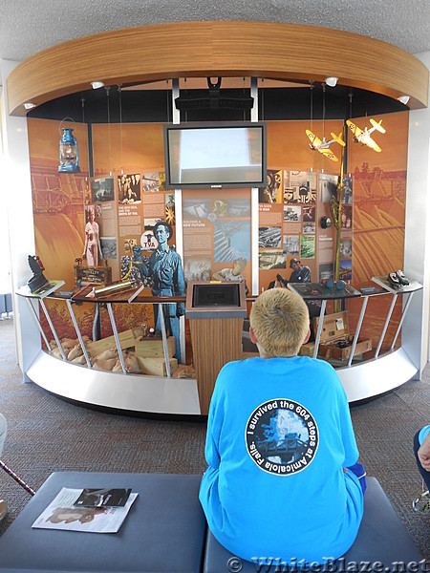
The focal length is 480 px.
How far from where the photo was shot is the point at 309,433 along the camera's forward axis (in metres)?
1.63

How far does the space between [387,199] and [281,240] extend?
142 cm

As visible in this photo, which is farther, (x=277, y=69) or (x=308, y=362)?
(x=277, y=69)

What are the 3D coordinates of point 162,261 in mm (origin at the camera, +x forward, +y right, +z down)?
(5078, -553, -269)

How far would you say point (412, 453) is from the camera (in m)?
3.63

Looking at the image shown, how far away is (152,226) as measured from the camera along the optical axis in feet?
18.8

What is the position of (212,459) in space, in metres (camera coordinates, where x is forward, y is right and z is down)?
(1.84, -0.01, 0.67)

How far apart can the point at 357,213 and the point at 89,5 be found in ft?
12.6

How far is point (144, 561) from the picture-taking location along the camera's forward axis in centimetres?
175

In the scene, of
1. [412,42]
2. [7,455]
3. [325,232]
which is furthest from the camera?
[325,232]

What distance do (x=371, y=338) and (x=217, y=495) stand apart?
4143mm

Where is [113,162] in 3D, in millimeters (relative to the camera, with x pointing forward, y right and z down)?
(5840, -1242, -1511)

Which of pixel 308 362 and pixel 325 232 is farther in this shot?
pixel 325 232

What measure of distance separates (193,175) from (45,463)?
291 centimetres

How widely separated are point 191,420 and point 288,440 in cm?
270

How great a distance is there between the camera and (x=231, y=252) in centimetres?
499

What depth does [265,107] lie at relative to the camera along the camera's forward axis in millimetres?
5730

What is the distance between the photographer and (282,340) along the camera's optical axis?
1.75 meters

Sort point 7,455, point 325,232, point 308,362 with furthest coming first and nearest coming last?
1. point 325,232
2. point 7,455
3. point 308,362

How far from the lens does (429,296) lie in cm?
562

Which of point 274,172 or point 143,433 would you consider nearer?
point 143,433

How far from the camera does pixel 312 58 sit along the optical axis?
4160 mm

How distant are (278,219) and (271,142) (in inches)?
36.8
